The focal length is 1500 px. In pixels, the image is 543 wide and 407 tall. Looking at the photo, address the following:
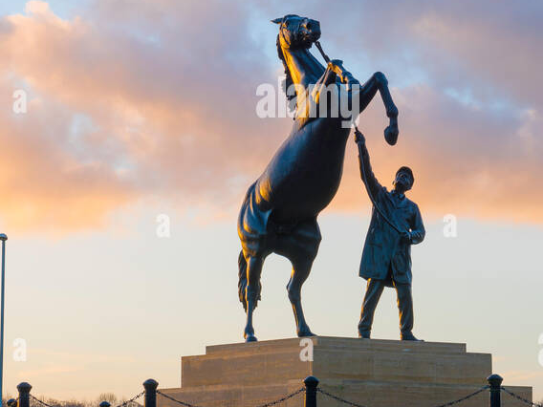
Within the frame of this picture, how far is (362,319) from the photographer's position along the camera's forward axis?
25250 millimetres

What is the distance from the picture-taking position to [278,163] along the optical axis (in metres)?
24.2

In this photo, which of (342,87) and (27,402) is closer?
(342,87)

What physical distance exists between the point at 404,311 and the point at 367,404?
2240 millimetres

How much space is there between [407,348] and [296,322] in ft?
6.15

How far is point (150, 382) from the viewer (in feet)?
85.1

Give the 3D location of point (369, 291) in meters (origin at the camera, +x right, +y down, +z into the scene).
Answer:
(1.64, 1.48, 25.15)

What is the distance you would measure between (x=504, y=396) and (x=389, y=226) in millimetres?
3535

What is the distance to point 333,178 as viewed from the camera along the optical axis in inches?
937

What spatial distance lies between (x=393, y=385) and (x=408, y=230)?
8.55 ft

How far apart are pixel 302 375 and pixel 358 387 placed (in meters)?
0.90

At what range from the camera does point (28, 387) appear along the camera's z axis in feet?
93.3

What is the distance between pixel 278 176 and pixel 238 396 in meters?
3.82

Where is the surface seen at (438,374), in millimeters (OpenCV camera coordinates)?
(2754, 2815, 24799)

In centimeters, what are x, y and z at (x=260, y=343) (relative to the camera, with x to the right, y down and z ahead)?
(-18, 233, 2502)

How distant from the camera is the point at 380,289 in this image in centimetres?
2511

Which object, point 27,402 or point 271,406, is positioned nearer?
point 271,406

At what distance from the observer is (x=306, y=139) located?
77.2ft

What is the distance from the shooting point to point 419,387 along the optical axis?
24345 mm

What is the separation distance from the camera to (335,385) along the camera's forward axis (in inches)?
931
